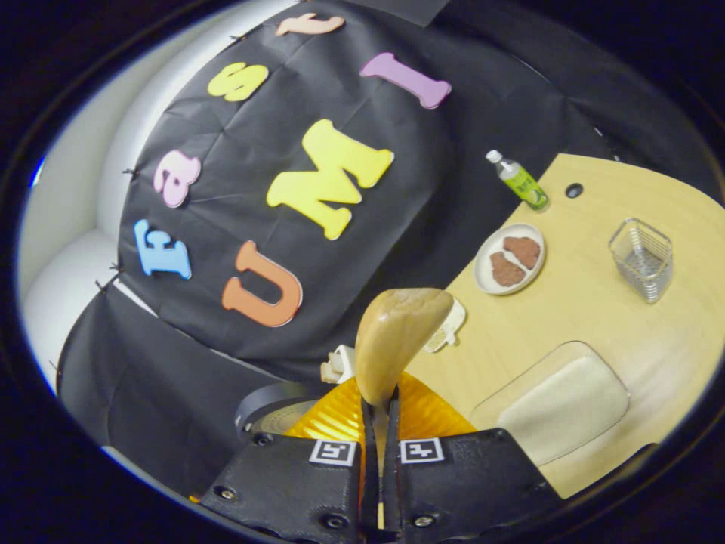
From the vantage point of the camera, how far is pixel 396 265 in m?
0.791

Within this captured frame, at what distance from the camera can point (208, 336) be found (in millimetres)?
787

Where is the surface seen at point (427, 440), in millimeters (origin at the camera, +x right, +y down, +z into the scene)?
(21, 65, 61)

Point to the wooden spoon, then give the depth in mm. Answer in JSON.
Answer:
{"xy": [397, 339], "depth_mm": 87}

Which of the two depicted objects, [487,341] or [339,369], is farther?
[339,369]

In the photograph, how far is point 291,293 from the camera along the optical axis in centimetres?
81.7

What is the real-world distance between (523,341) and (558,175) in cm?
52.5

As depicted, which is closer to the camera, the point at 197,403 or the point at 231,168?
the point at 231,168

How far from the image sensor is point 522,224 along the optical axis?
501mm

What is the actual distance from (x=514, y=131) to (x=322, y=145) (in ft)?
2.133

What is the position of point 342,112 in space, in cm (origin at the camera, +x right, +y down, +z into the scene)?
(-7.2, -57.4, 60.9)

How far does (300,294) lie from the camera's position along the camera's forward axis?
2.701 feet

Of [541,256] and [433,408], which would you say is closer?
[433,408]

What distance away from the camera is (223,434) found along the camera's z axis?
0.781 meters

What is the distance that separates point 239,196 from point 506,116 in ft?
3.138

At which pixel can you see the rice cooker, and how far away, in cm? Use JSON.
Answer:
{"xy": [269, 409], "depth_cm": 27.1}

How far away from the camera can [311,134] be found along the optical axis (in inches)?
25.51

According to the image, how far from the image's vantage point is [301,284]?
2.681 feet

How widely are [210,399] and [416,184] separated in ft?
4.279
